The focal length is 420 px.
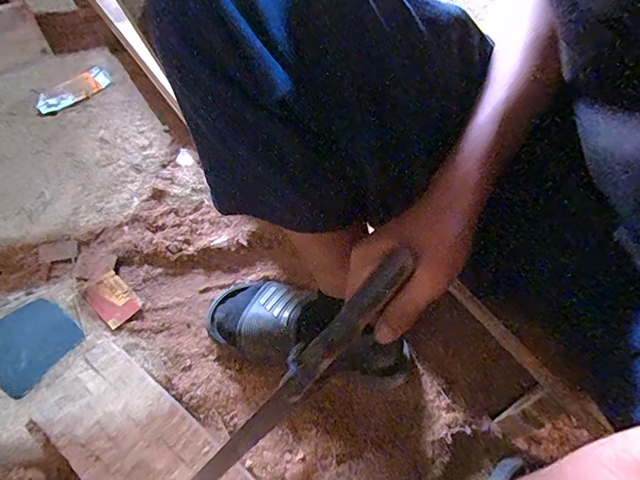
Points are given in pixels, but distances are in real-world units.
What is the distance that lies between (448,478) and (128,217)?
22.48 inches

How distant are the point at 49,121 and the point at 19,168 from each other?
0.425 feet

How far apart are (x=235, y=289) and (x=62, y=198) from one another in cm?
35.0

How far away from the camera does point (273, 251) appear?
62.5 cm

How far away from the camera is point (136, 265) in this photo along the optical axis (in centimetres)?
60.6

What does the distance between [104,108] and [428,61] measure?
26.81 inches

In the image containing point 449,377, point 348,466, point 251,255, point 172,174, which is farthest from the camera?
point 172,174

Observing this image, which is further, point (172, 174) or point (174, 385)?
point (172, 174)

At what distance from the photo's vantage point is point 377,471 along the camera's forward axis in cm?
47.9

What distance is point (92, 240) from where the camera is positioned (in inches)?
24.62

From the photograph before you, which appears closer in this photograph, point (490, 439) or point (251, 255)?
point (490, 439)

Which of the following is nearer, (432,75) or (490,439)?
(432,75)

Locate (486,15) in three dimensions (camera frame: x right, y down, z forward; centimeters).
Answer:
(38.0, -51.9, 99.7)

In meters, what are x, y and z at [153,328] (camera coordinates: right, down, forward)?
(-0.231, 0.122, 0.557)

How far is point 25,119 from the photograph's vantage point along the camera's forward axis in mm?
748

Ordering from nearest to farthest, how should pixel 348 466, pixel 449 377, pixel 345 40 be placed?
pixel 345 40
pixel 348 466
pixel 449 377

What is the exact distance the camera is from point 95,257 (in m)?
0.607

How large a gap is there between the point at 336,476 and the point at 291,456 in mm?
55

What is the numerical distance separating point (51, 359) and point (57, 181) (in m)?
0.319

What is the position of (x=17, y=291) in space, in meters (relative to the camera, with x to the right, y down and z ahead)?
(-0.444, 0.075, 0.573)

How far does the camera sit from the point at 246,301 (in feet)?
1.785

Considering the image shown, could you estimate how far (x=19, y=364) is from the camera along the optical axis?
51.4cm

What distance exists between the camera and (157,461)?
1.380 ft
